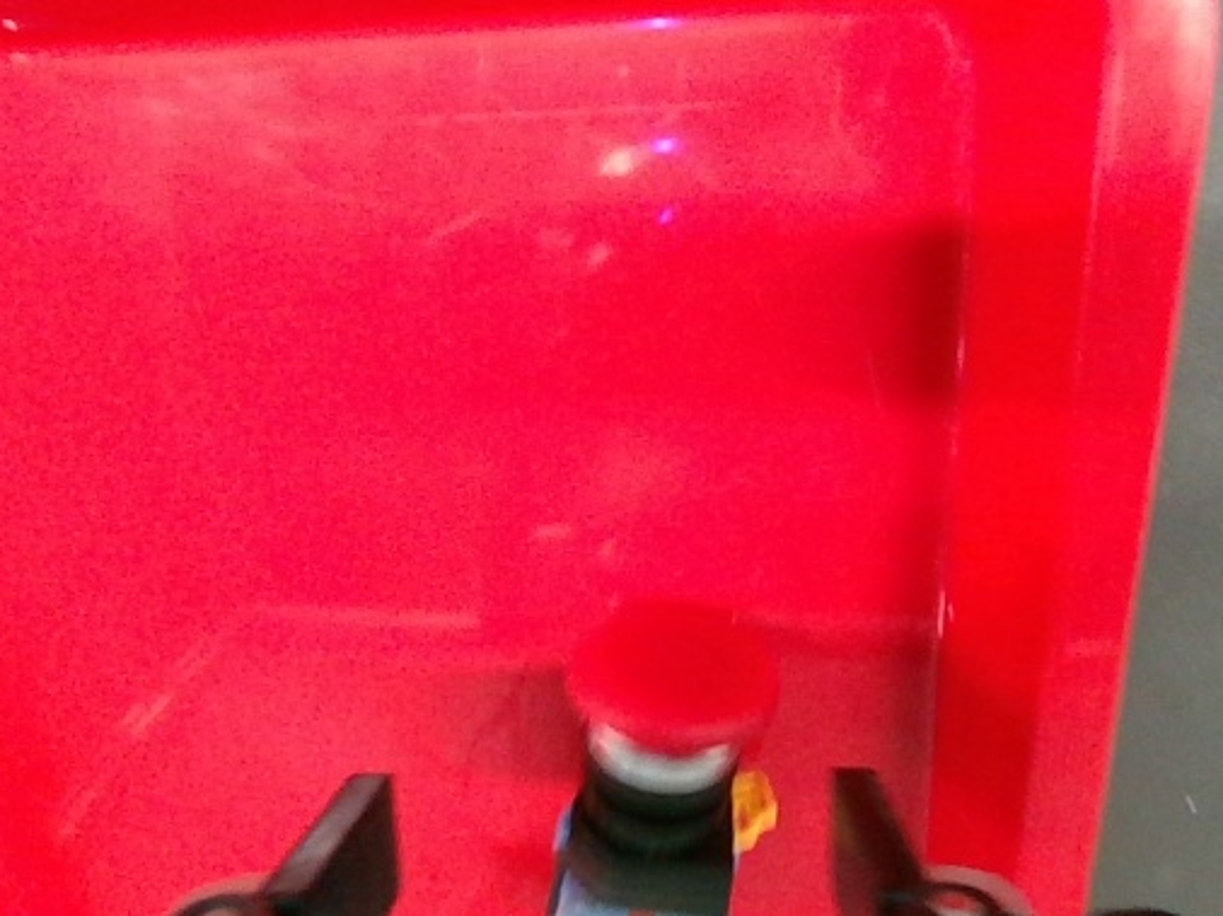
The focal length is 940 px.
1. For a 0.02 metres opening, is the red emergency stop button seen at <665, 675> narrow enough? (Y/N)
N
